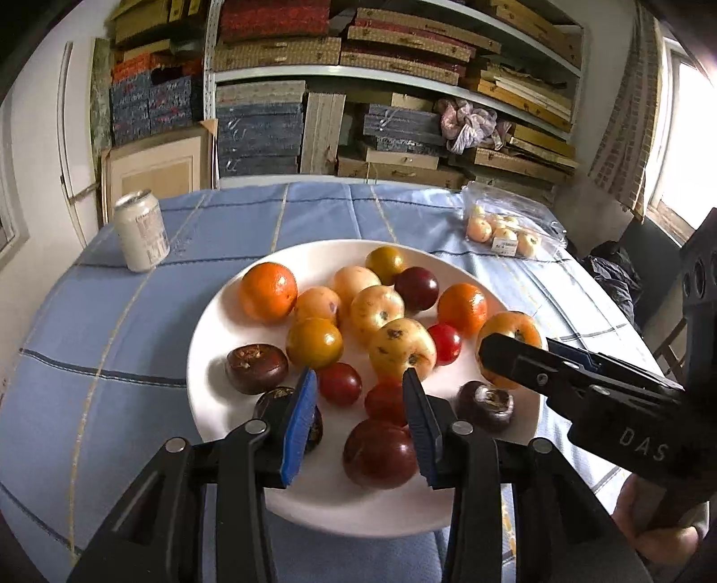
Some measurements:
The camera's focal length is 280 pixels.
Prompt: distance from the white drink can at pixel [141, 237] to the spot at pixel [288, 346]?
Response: Around 0.233 meters, point to point.

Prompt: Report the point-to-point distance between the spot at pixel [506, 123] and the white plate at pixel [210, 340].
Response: approx 1.467 meters

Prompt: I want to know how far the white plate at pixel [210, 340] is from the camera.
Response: Approximately 0.172 meters.

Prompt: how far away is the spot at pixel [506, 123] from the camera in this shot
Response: Around 0.987 meters.

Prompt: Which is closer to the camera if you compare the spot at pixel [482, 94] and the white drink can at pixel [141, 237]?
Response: I'd say the white drink can at pixel [141, 237].

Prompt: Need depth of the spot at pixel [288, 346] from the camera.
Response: About 0.175 meters from the camera.

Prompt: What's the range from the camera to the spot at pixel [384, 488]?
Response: 0.118 meters or so.

